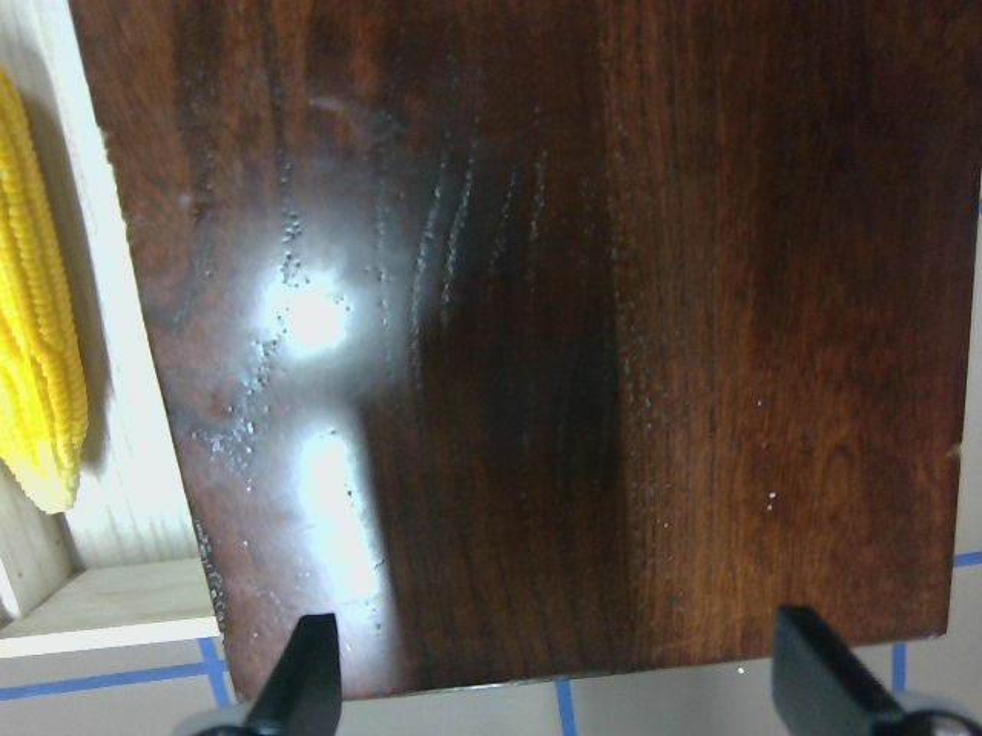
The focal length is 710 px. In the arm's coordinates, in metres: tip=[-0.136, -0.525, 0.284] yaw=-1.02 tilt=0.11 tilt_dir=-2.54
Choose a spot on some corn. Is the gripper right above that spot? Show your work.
Corn: pixel (42, 382)
Going straight down, the gripper lands at: (533, 499)
Gap right in the image ~ -0.198 m
Gap up in the image ~ 0.027 m
Image right, in the arm's axes = (cos(yaw), sin(yaw)) = (cos(-1.02), sin(-1.02)) = (0.523, -0.852)
Image up, in the arm's axes = (-sin(yaw), cos(yaw)) = (0.852, 0.523)
Move = gap right * image right + gap up * image up = -0.198 * (0.523, -0.852) + 0.027 * (0.852, 0.523) = (-0.081, 0.183) m
Target = tip + move = (-0.136, -0.525) + (-0.081, 0.183) = (-0.217, -0.342) m
Length of the move = sqrt((-0.081)**2 + 0.183**2) = 0.200 m
Lined up (within 0.02 m)? 0.200 >= 0.02, so no
